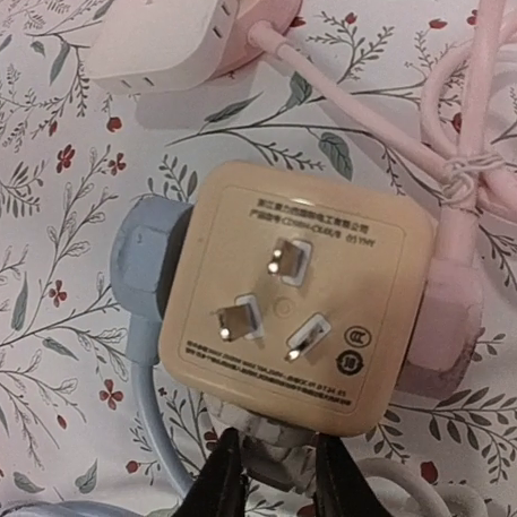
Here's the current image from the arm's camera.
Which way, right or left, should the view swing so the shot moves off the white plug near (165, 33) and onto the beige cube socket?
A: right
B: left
A
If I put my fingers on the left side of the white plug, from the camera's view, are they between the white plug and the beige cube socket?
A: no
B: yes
A
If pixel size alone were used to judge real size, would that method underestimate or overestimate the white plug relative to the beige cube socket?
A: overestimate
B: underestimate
B
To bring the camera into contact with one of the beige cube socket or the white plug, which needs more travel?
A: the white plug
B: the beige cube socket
A
